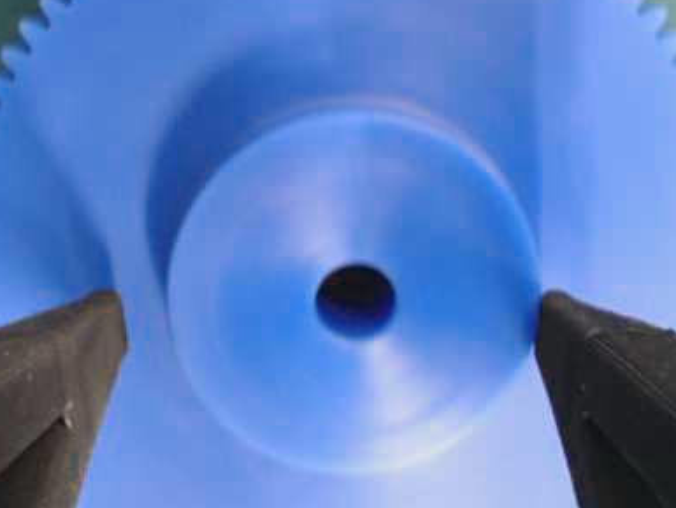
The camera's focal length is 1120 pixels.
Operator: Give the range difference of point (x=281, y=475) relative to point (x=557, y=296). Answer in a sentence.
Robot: How much farther point (x=281, y=475) is than point (x=557, y=296) from the camera: 2.6 cm.
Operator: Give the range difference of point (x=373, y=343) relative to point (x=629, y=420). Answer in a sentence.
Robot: How much farther point (x=373, y=343) is than point (x=629, y=420) from the camera: 4.5 cm.
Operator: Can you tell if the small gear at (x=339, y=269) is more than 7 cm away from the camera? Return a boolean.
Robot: True
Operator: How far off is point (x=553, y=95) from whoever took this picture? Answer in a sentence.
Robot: From the viewpoint of this photo, point (x=553, y=95) is 16.8 cm away.
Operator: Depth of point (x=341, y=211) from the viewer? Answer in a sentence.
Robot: The distance between the camera and point (x=341, y=211) comes out to 16.6 cm.
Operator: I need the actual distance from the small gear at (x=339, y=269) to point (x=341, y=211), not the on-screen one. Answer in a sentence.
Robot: The segment joining the small gear at (x=339, y=269) and point (x=341, y=211) has a length of 1.3 cm.
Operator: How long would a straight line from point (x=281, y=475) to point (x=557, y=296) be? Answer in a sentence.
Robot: In the real scene, point (x=281, y=475) and point (x=557, y=296) are separated by 5.7 cm, point to point.
